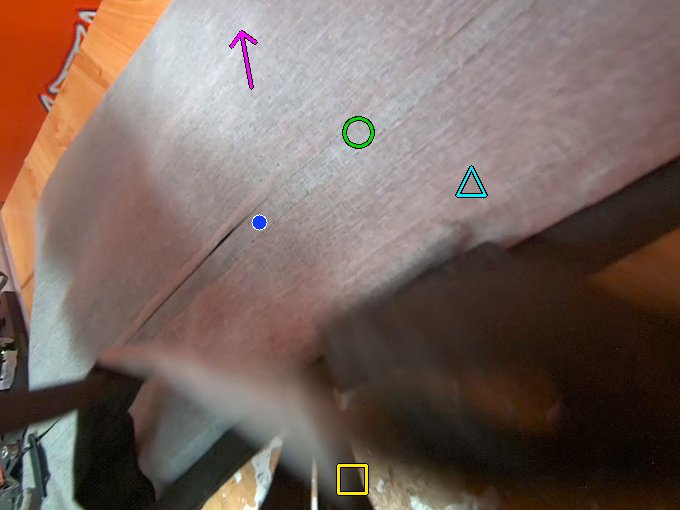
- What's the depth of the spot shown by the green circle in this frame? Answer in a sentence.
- Seen from the camera, the spot shown by the green circle lies at a depth of 11.6 centimeters.
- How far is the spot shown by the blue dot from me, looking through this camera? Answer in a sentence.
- From the lens, the spot shown by the blue dot is about 12.9 centimeters away.
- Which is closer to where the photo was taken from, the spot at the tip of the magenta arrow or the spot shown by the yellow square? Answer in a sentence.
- Checking the spot at the tip of the magenta arrow against the spot shown by the yellow square, the one with less depth is the spot shown by the yellow square.
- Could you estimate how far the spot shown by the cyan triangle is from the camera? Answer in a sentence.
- The depth of the spot shown by the cyan triangle is 9.6 centimeters.
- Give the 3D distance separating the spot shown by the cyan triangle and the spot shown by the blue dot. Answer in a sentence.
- The distance from the spot shown by the cyan triangle to the spot shown by the blue dot is 8.7 centimeters.
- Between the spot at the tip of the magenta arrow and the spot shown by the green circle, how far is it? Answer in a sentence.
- The actual distance between the spot shown by the green circle and the spot at the tip of the magenta arrow is close to 10.6 centimeters.
